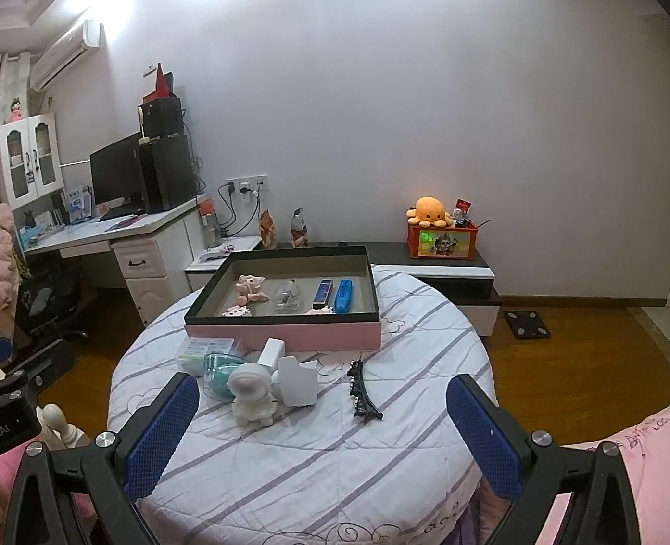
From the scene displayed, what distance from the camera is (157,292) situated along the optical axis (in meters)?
1.259

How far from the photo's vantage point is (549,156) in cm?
124.0

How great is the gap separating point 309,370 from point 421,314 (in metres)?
0.222

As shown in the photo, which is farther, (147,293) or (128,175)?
(128,175)

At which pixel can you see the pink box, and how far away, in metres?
[286, 299], 0.490 metres

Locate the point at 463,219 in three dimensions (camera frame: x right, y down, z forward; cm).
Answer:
(65.7, -27.7, 139.9)

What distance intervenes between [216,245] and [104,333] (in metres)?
1.100

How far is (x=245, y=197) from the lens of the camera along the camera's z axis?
5.087ft

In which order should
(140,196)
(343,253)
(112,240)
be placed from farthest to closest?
(140,196) → (112,240) → (343,253)

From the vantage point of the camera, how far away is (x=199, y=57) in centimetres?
120.1

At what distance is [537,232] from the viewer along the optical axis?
1.445 meters

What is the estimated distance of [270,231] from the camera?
57.68 inches

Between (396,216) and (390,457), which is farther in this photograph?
(396,216)

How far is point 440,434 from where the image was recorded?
266 mm

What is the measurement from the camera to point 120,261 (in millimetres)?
1184

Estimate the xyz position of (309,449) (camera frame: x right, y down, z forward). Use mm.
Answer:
(-25, 179, 263)

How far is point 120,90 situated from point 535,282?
2.959 metres

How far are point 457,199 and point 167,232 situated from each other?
1.451 meters
